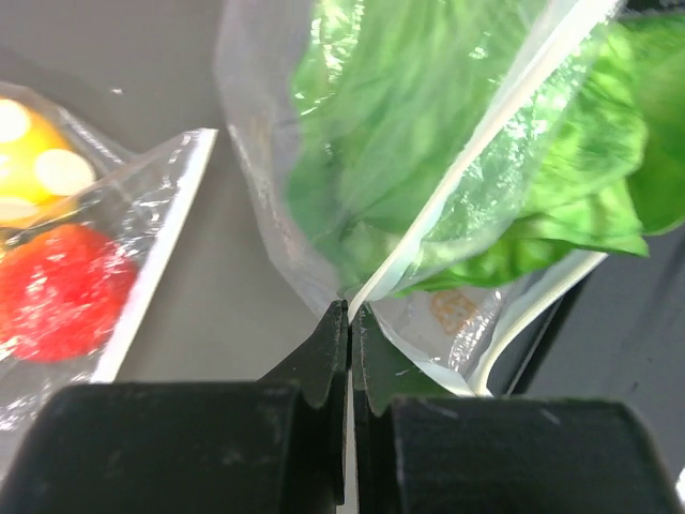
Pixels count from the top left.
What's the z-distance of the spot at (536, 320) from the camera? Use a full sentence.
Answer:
Seen from the camera, the spot at (536, 320) lies at a depth of 286 mm.
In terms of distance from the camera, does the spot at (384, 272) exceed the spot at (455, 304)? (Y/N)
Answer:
N
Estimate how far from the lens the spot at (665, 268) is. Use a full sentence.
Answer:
Judging by eye, the spot at (665, 268) is 276 mm from the camera.
